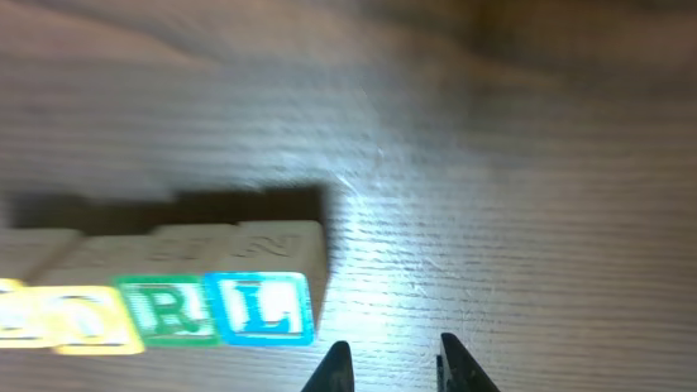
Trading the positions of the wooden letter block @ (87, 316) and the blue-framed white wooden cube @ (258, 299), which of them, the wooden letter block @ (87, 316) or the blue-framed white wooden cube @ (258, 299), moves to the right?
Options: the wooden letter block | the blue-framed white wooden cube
the wooden letter block
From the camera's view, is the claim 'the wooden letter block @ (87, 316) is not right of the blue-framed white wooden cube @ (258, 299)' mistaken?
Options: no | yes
no
